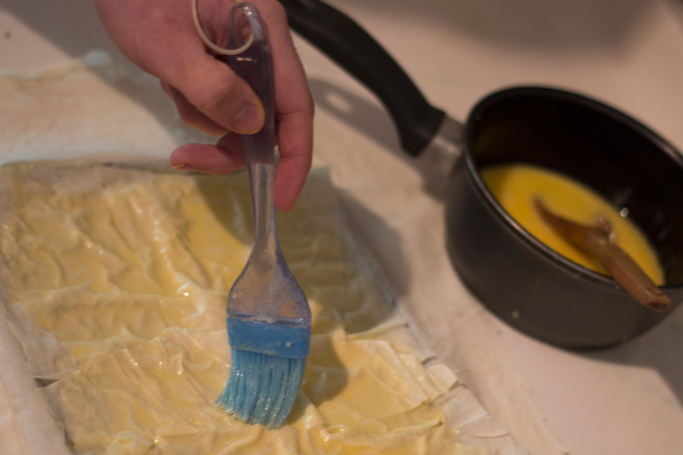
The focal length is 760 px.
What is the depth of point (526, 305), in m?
0.42
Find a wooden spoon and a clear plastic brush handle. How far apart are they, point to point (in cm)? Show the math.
Wooden spoon: pixel (608, 258), depth ≈ 40.0 cm
Clear plastic brush handle: pixel (261, 183), depth ≈ 35.3 cm
Difference across the image ≈ 18.2 cm
Depth difference = 40.0 - 35.3 = 4.7 cm
Total distance = sqrt(difference across the image^2 + depth difference^2) = sqrt(18.2^2 + 4.7^2) = 18.8 cm
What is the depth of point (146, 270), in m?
0.40
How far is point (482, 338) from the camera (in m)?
0.44
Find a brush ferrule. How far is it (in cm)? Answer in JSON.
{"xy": [269, 338], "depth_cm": 34.1}
